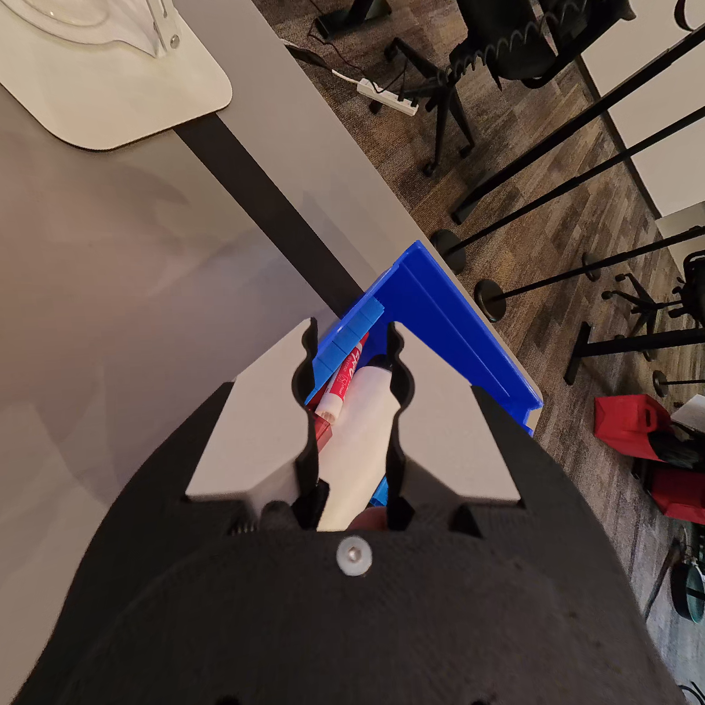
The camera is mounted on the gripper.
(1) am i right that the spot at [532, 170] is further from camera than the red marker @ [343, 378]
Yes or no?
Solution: yes
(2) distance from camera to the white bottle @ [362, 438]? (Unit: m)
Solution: around 0.228 meters
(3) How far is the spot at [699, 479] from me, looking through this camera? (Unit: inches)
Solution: around 81.9 inches
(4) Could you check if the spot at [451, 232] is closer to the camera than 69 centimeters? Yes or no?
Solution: no
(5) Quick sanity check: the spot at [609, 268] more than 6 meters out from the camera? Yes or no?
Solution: no
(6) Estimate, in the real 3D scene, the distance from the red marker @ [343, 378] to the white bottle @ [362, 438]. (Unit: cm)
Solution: around 5.2 centimeters
